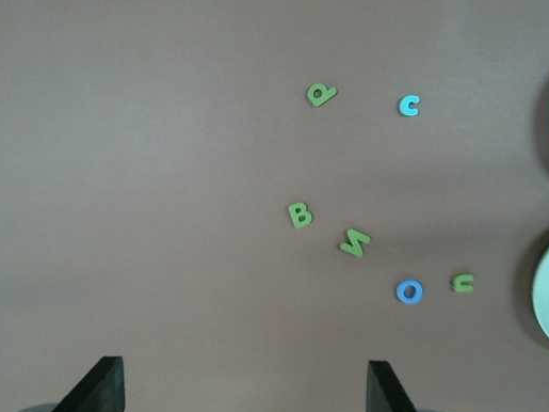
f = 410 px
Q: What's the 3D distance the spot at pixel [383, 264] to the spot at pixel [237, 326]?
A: Looks like 21.7 centimeters.
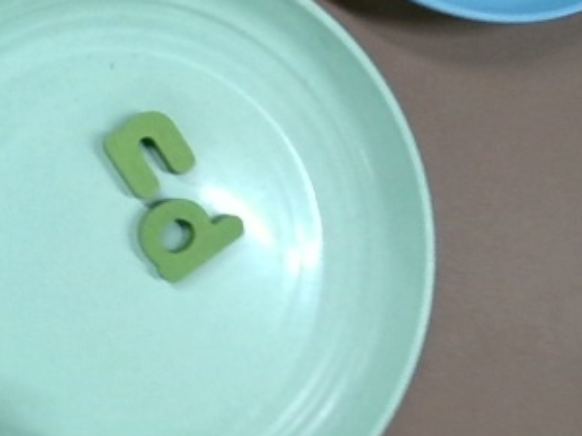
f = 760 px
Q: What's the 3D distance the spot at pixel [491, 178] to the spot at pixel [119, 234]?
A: Looks like 14.5 centimeters.
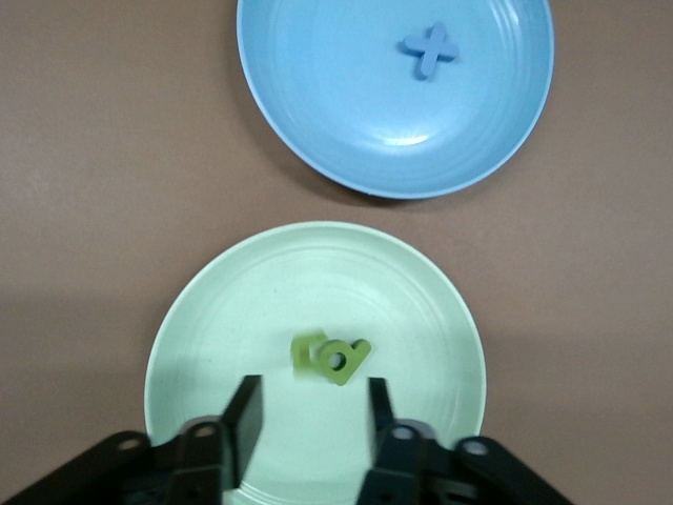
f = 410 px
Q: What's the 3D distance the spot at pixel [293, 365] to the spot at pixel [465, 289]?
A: Looks like 12.5 centimeters.
